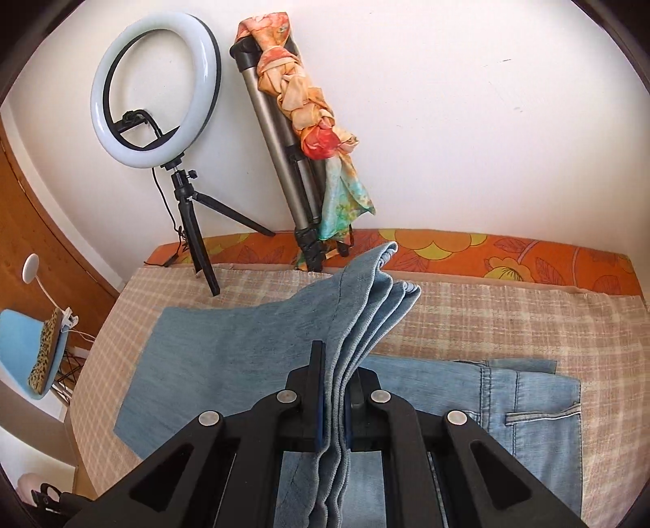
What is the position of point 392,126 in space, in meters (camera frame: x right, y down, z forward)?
(0.070, -0.168, 0.228)

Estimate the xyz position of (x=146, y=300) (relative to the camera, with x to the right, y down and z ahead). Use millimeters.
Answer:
(-410, 45, 459)

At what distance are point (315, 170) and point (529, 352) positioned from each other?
0.29 metres

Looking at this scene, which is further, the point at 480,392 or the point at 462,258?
the point at 462,258

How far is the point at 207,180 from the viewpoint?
376mm

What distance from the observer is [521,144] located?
17.7cm

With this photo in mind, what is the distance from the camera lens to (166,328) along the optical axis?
1.144 ft

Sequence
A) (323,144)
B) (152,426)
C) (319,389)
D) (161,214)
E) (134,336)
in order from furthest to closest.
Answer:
1. (161,214)
2. (134,336)
3. (152,426)
4. (323,144)
5. (319,389)

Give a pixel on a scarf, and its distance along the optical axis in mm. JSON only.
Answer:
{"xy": [301, 122], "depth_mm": 192}

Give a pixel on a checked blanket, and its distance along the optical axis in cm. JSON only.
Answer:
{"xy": [488, 321], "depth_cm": 21.7}

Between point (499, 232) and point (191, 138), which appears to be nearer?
point (191, 138)

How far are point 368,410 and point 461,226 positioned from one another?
305 millimetres

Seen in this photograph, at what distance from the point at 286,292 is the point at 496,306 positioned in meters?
0.26

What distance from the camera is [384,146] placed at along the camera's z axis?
0.25 m

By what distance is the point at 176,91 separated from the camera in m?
0.23

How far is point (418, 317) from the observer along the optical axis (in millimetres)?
248

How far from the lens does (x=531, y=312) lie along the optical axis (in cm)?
20.3

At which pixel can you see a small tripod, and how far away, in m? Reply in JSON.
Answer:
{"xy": [183, 188], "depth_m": 0.308}

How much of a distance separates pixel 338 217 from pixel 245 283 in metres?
0.18

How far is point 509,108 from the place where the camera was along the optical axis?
155 millimetres
